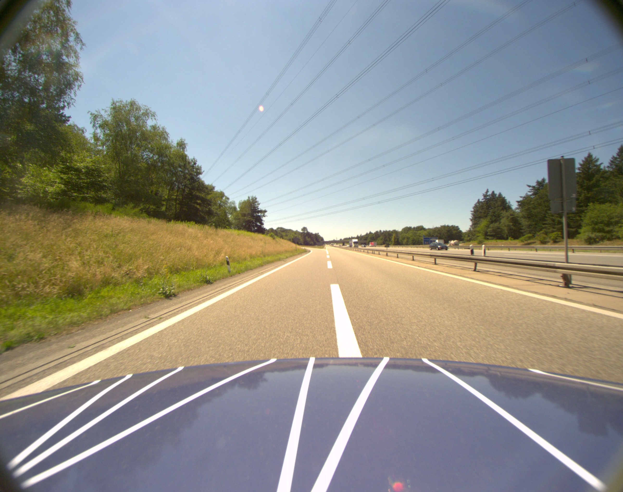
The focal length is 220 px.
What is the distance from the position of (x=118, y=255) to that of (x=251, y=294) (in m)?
5.70

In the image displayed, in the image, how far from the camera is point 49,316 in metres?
4.73

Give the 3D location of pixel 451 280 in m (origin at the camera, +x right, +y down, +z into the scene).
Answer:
(5.71, 1.34, 9.02)

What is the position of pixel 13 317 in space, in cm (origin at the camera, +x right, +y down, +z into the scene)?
(-625, 145, 457)

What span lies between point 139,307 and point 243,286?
378 centimetres

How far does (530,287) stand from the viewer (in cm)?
734

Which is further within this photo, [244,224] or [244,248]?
[244,224]

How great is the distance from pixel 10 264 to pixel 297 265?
13.8 metres

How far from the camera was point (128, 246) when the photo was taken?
1032 centimetres

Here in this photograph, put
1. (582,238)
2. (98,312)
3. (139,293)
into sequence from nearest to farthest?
(98,312), (139,293), (582,238)

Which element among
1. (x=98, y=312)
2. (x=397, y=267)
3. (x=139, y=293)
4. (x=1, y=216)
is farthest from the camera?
(x=397, y=267)

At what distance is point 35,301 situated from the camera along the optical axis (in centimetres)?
523

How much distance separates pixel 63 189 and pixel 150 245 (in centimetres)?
1858

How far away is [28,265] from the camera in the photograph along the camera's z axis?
574 cm

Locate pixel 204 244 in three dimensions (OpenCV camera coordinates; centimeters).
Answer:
(-771, -30, 1561)

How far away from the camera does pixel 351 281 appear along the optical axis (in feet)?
31.9

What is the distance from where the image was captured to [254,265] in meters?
16.2

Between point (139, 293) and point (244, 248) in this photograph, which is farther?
point (244, 248)

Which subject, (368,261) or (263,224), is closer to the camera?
(368,261)

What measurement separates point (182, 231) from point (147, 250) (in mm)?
7412

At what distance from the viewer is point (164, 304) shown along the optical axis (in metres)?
6.37

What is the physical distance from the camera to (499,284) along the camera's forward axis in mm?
8007

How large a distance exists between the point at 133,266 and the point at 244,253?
11214mm
